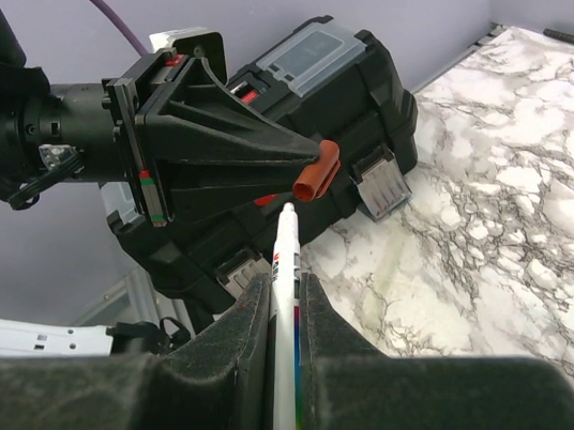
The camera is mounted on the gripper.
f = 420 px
* **line length pixel (428, 196) to pixel (165, 377) (centimeters):** 59
* **depth at pixel (160, 43) (centimeters):** 29
* **pixel (165, 377)/pixel (513, 36) farther from lens:** pixel (513, 36)
* **measured depth of pixel (511, 332) (centimeters):** 43
